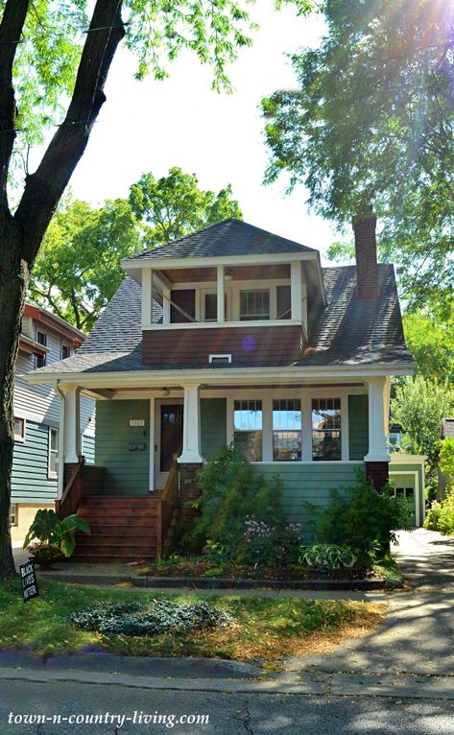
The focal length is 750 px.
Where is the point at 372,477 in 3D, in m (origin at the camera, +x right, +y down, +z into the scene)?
(2.70, 2.03, 13.92)

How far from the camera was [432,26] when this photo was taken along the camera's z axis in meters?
15.2

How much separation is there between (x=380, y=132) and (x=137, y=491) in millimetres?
9619

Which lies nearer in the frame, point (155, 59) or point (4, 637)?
point (4, 637)

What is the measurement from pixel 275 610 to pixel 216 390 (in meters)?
8.06

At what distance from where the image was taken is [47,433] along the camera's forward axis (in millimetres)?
24062

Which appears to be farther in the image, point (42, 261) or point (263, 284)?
point (42, 261)

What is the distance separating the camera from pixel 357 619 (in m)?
8.66

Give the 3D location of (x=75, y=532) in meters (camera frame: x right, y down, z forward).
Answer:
(-2.76, 3.00, 13.73)

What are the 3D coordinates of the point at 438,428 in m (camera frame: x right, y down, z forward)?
(10.35, 2.99, 36.94)

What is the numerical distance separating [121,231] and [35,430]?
1468cm

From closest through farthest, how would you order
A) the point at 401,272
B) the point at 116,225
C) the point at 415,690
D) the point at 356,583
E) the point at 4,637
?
the point at 415,690 < the point at 4,637 < the point at 356,583 < the point at 401,272 < the point at 116,225

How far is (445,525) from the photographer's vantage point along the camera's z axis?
2436cm

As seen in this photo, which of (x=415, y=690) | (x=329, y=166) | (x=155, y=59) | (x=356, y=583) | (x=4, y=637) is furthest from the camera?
(x=329, y=166)

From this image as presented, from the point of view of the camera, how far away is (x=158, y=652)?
6.72m

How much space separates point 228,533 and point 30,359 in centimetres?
1151

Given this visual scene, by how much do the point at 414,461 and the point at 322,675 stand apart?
2377cm

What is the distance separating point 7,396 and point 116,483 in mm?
7453

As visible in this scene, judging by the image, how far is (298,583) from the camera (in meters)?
11.2

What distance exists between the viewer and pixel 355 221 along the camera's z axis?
17.8 metres

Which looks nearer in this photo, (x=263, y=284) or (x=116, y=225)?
(x=263, y=284)

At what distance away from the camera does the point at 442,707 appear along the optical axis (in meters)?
5.53

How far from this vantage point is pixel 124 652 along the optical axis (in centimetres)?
673
